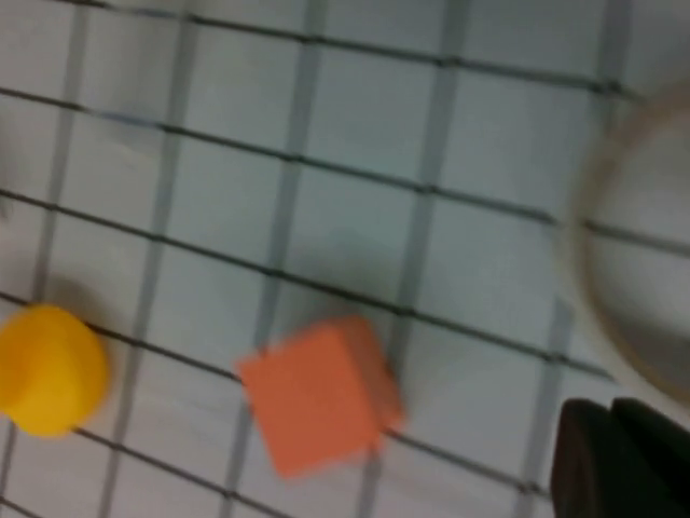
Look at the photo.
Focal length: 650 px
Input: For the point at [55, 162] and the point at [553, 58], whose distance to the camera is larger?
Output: The point at [55, 162].
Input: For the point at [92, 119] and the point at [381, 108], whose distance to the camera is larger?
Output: The point at [92, 119].
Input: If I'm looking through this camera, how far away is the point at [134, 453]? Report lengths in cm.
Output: Roughly 26.1 cm.
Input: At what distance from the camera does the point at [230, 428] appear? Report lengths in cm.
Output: Roughly 24.9 cm.
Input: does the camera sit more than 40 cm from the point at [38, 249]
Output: No.
